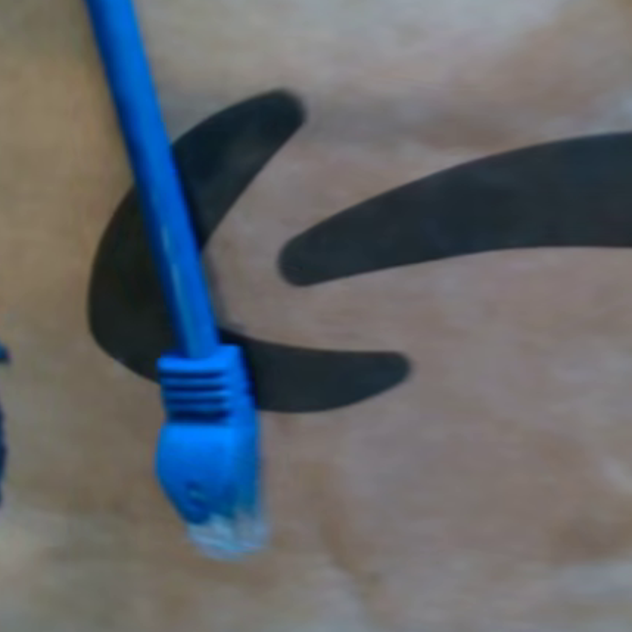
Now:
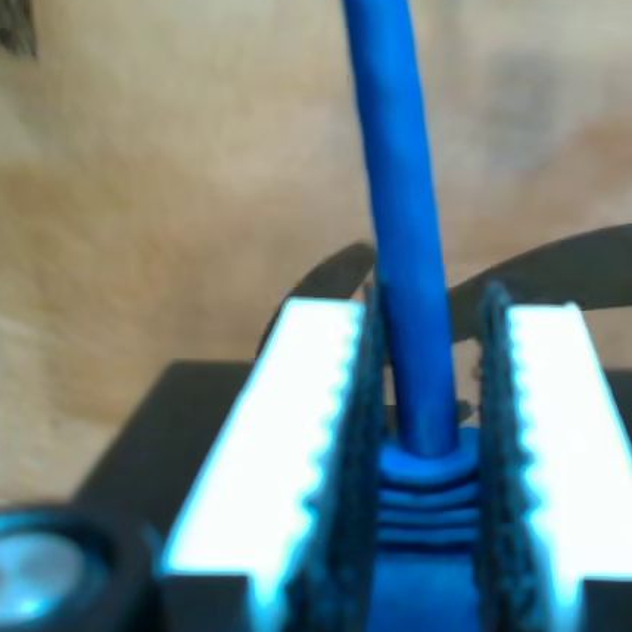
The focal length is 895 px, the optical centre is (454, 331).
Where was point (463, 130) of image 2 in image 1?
out of view
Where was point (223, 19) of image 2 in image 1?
out of view
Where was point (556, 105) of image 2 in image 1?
out of view
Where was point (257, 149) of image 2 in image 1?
out of view
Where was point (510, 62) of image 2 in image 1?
out of view
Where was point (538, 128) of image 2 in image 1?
out of view
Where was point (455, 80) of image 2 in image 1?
out of view
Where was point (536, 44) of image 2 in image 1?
out of view
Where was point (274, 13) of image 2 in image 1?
out of view
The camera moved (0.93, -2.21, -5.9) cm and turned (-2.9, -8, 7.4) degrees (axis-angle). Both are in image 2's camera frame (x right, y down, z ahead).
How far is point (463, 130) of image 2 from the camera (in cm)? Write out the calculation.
Same point in image 1: out of view, so can't triangulate
Estimated depth ≈ 19.0 cm
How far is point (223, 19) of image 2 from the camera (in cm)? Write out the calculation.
Same point in image 1: out of view, so can't triangulate
Estimated depth ≈ 18.9 cm
